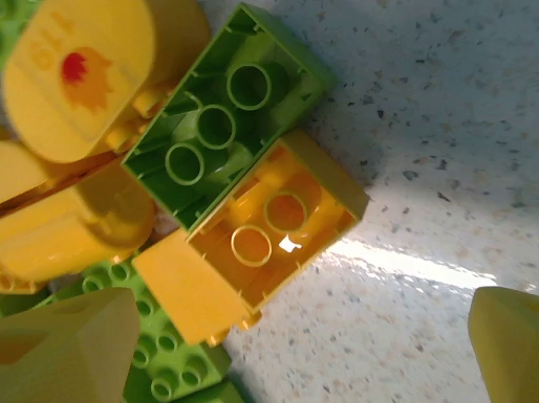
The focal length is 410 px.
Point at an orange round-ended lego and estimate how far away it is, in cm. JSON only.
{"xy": [109, 42], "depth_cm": 11.1}
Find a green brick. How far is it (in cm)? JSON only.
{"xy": [172, 368], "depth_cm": 15.9}
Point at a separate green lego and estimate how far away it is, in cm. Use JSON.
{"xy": [256, 79], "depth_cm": 12.2}
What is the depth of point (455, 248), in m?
0.128
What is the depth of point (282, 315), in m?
0.152
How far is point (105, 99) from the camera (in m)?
0.115
